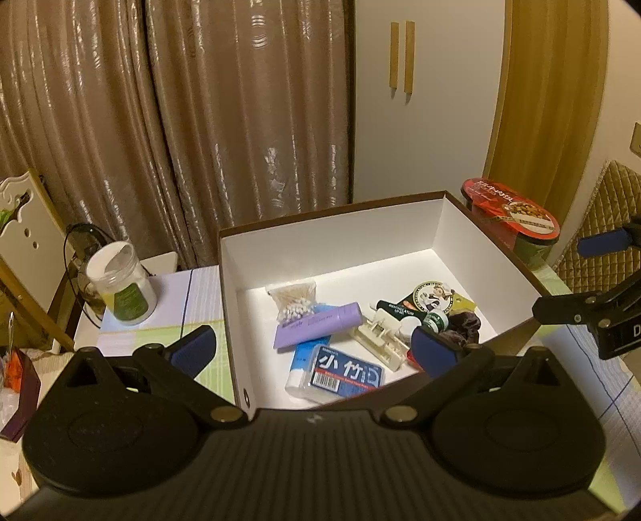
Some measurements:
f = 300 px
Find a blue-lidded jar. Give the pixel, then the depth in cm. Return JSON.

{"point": null, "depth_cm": null}

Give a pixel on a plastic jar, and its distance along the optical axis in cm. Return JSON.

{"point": [121, 287], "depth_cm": 34.0}

